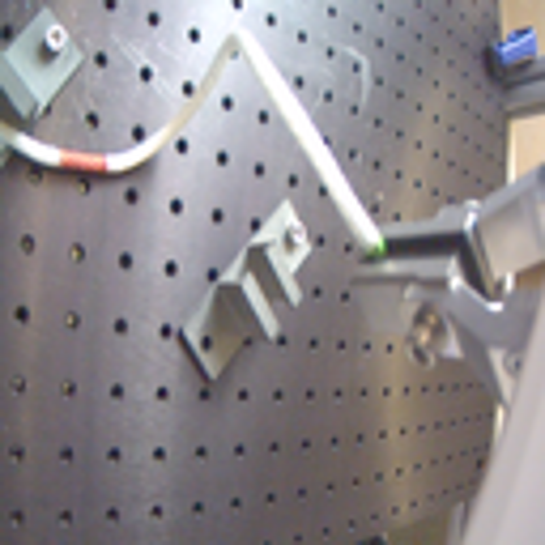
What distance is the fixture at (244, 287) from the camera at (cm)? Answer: approximately 22.4 cm
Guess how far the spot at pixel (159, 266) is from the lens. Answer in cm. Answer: approximately 22.8 cm
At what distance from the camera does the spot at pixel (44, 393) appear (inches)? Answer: approximately 7.6 in
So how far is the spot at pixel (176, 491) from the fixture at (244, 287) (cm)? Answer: approximately 9.5 cm
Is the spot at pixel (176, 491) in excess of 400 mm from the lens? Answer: no
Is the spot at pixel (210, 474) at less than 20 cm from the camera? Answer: no
